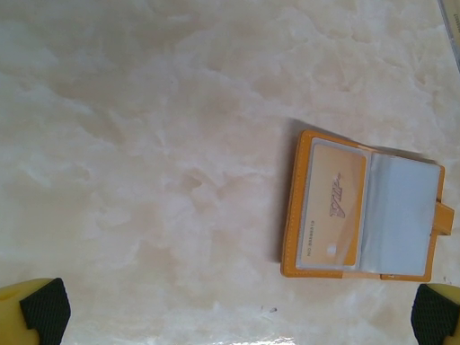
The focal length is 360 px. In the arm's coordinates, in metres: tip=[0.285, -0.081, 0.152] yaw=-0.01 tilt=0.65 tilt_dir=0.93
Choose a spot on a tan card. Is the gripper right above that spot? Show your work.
Tan card: pixel (331, 218)
Going straight down, the gripper lands at: (148, 236)
Gap right in the image: about 0.130 m
Gap up in the image: about 0.009 m
Image right, in the arm's axes = (cos(yaw), sin(yaw)) = (cos(-0.01), sin(-0.01)) = (1.000, -0.010)
Image up, in the arm's axes = (-sin(yaw), cos(yaw)) = (0.010, 1.000)
Move = gap right * image right + gap up * image up = 0.130 * (1.000, -0.010) + 0.009 * (0.010, 1.000) = (0.130, 0.008) m
Target = tip + move = (0.285, -0.081) + (0.130, 0.008) = (0.415, -0.073) m
Distance to move = sqrt(0.130^2 + 0.008^2) = 0.130 m
Lined up (within 0.02 m)? 0.130 >= 0.02, so no
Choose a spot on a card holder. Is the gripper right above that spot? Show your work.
Card holder: pixel (367, 216)
Going straight down, the gripper lands at: (148, 236)
Gap right in the image: about 0.165 m
Gap up in the image: about 0.010 m
Image right, in the arm's axes = (cos(yaw), sin(yaw)) = (cos(-0.01), sin(-0.01)) = (1.000, -0.010)
Image up, in the arm's axes = (-sin(yaw), cos(yaw)) = (0.010, 1.000)
Move = gap right * image right + gap up * image up = 0.165 * (1.000, -0.010) + 0.010 * (0.010, 1.000) = (0.165, 0.008) m
Target = tip + move = (0.285, -0.081) + (0.165, 0.008) = (0.450, -0.073) m
Distance to move = sqrt(0.165^2 + 0.008^2) = 0.165 m
Lined up (within 0.02 m)? 0.165 >= 0.02, so no
